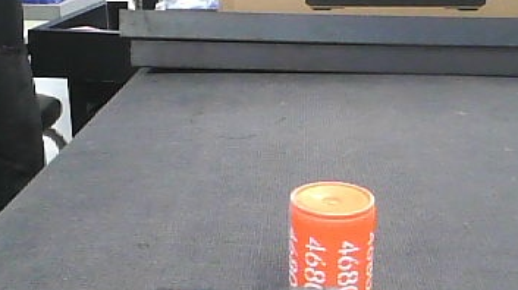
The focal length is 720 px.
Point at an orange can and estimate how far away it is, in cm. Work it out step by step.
Position in the image: (330, 213)
Endpoints: (289, 259), (371, 259)
Size in the image = 371 - 289 = 82 px
Actual size ≈ 4.2 cm
Depth = focal length · actual size / size in the image = 720 · 4.2 / 82 = 36.9 cm
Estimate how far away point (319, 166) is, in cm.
63.7
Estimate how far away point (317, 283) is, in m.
0.372
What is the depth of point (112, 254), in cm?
48.7
